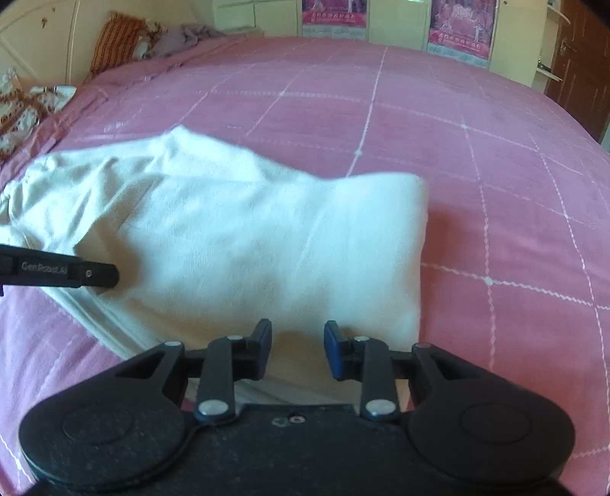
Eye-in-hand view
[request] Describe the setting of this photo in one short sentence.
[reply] It is a bedroom, seen from above a bed.
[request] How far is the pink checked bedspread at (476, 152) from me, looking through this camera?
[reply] 31.8 cm
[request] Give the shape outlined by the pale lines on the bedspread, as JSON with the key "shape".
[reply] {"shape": "square"}
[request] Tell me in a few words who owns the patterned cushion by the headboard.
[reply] Can't tell from the photo.
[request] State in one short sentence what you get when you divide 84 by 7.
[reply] Dividing 84 by 7 gives 12.
